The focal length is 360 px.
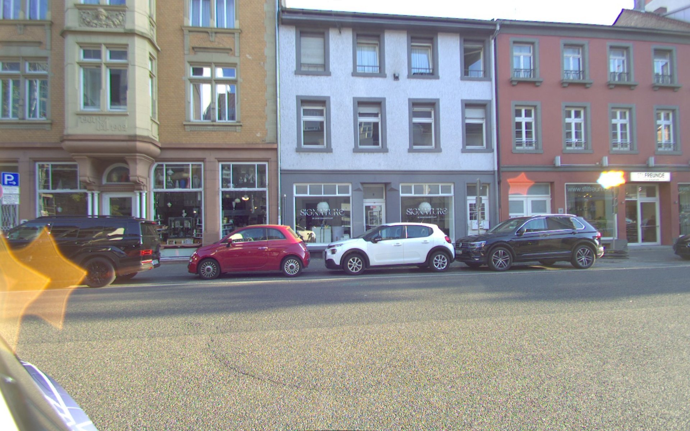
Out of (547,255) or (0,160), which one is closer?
(547,255)

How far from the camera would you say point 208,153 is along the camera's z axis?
1397 cm

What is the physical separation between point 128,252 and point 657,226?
21.9 metres

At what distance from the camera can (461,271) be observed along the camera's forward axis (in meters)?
10.6

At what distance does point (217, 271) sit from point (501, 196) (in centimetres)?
1190

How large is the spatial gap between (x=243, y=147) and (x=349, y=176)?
433 cm

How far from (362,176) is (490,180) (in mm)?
5531

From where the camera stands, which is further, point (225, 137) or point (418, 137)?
point (418, 137)

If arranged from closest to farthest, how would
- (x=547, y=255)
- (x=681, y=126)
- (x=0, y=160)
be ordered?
(x=547, y=255) → (x=0, y=160) → (x=681, y=126)

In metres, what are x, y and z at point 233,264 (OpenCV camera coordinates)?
(-2.94, 1.37, 9.94)

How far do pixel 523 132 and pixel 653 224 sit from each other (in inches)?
319

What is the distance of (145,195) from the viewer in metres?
13.6

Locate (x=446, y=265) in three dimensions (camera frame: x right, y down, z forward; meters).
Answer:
(3.12, 1.44, 10.43)

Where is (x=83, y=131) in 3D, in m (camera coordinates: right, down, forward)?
(-8.75, -2.74, 12.26)

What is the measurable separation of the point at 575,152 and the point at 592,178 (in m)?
1.39

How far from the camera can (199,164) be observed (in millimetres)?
14051

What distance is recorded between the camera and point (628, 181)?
16608 mm

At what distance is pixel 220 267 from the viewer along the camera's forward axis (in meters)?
9.90

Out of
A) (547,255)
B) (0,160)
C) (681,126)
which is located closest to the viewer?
(547,255)

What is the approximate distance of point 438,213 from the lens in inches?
700

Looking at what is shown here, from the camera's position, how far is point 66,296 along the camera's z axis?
24.7 ft

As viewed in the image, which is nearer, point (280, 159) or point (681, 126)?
point (280, 159)

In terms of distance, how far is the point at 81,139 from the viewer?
12.1 m
